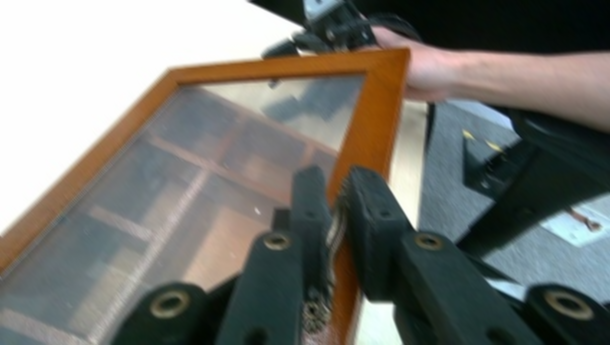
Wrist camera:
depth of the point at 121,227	20 centimetres
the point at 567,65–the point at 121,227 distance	41 centimetres
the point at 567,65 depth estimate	30 centimetres
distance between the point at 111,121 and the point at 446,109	177 centimetres
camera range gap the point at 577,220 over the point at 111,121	106 centimetres
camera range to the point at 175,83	28 centimetres
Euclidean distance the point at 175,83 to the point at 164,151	8 centimetres
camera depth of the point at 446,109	174 centimetres
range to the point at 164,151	23 centimetres
